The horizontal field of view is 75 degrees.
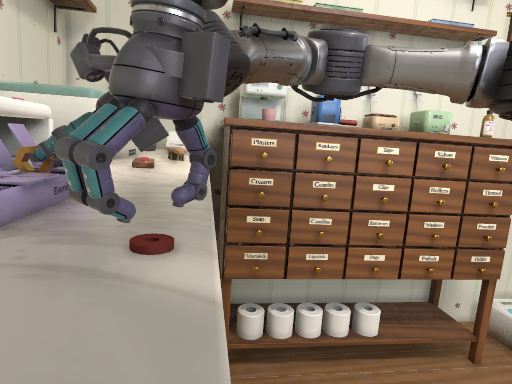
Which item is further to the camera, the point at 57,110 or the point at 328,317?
the point at 328,317

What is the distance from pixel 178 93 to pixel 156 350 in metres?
0.118

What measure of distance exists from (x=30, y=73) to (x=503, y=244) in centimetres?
177.0

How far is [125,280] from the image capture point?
156 mm

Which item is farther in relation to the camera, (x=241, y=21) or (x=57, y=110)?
(x=241, y=21)

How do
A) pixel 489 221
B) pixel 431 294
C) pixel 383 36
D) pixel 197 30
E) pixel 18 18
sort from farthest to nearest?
pixel 431 294
pixel 383 36
pixel 489 221
pixel 18 18
pixel 197 30

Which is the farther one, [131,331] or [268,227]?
[268,227]

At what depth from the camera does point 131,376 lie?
0.095 metres

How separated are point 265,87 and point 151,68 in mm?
1105

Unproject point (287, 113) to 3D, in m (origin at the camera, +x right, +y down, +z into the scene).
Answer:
(0.135, -0.338, 1.447)

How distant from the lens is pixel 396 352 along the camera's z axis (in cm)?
145.3

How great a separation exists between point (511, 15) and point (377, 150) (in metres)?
1.044

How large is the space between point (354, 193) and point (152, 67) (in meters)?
1.098

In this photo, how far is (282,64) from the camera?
380mm

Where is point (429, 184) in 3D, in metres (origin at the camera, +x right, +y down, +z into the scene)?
(0.628, -0.027, 1.217)

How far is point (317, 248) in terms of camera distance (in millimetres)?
1194

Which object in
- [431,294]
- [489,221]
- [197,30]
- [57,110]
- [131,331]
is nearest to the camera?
[131,331]

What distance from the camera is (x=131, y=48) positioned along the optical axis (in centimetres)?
16.0

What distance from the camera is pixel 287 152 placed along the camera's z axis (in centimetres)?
112.1

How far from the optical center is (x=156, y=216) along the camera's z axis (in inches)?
10.92

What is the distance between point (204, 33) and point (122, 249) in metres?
0.126

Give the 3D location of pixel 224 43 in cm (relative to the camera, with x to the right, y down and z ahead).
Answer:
(-1.5, -7.2, 16.3)

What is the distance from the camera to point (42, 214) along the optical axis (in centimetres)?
26.0
